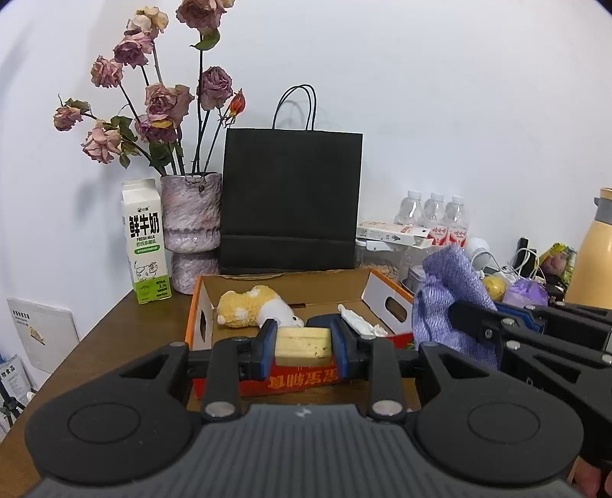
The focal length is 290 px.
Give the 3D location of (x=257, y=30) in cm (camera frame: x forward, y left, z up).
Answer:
(49.0, 10.6, 50.5)

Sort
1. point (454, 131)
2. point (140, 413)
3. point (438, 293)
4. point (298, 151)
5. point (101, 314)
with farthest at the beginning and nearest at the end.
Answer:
1. point (101, 314)
2. point (454, 131)
3. point (298, 151)
4. point (438, 293)
5. point (140, 413)

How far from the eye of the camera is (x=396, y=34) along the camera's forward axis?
1.651 feet

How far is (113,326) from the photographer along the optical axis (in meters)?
0.399

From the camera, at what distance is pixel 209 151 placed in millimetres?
567

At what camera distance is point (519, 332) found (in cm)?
10.4

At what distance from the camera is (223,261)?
1.732 ft

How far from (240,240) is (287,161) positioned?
0.167 m

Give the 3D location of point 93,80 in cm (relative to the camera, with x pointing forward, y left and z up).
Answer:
(33.1, 37.7, 31.3)

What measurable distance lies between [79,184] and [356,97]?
2.375 feet

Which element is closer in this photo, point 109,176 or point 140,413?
point 140,413

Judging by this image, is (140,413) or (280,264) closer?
(140,413)

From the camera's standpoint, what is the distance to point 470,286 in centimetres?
15.1

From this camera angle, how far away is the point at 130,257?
0.452 m

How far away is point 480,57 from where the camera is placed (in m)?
0.518

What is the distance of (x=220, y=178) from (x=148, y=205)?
0.472 feet

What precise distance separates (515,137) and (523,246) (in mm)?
318

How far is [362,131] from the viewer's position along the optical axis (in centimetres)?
57.7

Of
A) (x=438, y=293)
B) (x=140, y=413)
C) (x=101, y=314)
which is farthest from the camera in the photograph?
(x=101, y=314)

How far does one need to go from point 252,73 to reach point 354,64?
0.225 meters

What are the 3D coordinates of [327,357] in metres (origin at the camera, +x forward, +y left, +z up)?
(0.123, -0.010, -0.046)

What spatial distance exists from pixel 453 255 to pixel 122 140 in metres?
0.509

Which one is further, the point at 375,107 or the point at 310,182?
the point at 375,107
